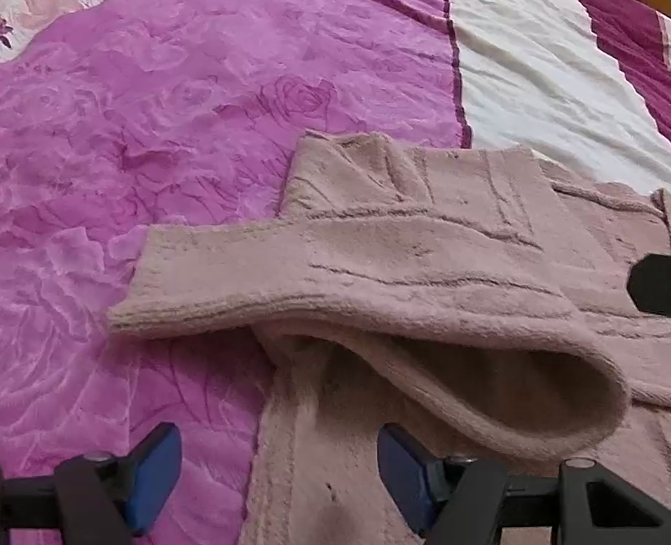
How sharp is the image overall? It is somewhat soft, with fine details slightly smeared.
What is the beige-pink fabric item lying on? It is lying on a purple and white patterned bed cover.
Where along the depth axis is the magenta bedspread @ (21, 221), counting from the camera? About 9.7 in.
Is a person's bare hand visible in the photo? No, none is visible.
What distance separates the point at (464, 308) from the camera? About 8.0 in.
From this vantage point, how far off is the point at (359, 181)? About 12.2 in.
